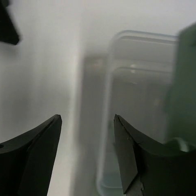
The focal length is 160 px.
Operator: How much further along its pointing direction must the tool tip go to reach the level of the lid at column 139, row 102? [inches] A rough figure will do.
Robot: ~5 in
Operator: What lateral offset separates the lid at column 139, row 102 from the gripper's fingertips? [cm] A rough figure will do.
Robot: Right 9 cm
